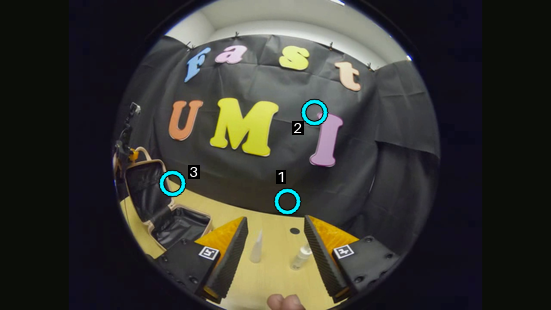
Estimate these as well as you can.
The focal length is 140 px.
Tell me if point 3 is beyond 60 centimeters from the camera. yes
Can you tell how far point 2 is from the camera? Roughly 68.1 centimeters.
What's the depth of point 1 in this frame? I'd estimate 80.5 centimeters.
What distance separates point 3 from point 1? 85.4 centimeters or so.
